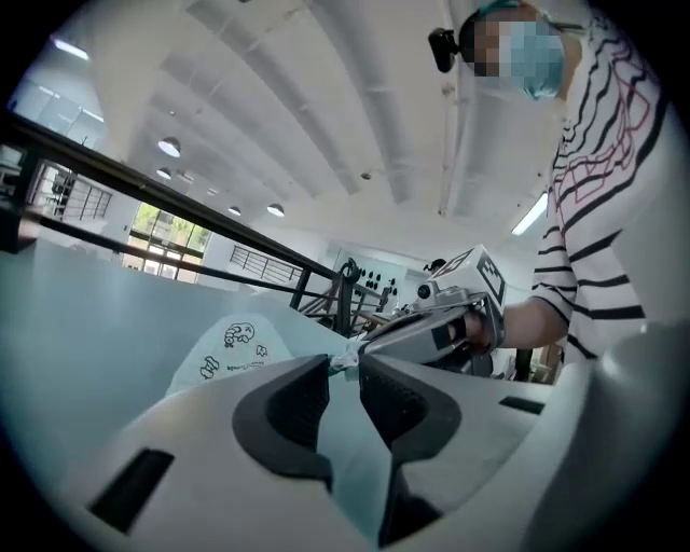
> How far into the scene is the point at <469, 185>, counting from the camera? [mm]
Around 2531 millimetres.
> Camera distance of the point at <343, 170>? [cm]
Around 391.4 centimetres.
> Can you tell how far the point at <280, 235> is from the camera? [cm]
Around 574.1 centimetres.
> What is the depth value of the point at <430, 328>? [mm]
Around 116 millimetres.
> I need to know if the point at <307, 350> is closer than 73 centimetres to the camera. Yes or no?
Yes.
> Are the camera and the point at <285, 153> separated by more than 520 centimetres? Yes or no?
No.
